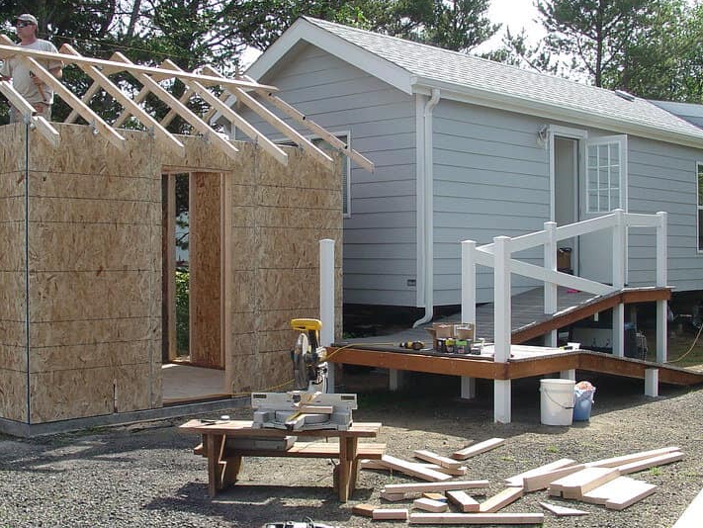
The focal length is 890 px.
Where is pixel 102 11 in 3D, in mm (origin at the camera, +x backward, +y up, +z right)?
(-20193, 5797, -5718)

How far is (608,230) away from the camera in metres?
13.7

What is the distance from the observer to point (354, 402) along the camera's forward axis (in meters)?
6.33

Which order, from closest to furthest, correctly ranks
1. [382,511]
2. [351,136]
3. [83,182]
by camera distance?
[382,511] < [83,182] < [351,136]

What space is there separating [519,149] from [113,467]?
7761 mm

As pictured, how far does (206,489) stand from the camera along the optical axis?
252 inches

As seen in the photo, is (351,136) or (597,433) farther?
(351,136)

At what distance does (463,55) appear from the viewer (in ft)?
48.2

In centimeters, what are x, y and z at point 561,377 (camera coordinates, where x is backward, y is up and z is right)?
(-1014, -128, 237)

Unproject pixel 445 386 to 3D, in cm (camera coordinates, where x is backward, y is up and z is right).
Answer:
(-1143, -156, 120)

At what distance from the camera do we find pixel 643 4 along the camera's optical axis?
33886 mm

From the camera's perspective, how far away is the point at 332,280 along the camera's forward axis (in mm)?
9814

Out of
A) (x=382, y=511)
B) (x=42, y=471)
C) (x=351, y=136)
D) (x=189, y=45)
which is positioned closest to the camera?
(x=382, y=511)

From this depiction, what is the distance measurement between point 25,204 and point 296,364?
10.6 feet

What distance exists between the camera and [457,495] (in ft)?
19.5

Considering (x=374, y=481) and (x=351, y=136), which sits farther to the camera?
(x=351, y=136)

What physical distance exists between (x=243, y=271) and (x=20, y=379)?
2.64m

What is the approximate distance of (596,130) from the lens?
46.0ft

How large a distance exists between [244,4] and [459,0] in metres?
12.7

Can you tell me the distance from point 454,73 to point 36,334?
6699mm

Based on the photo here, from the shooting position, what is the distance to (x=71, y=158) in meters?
8.37

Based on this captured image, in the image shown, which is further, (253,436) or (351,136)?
(351,136)

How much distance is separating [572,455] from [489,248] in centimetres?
352
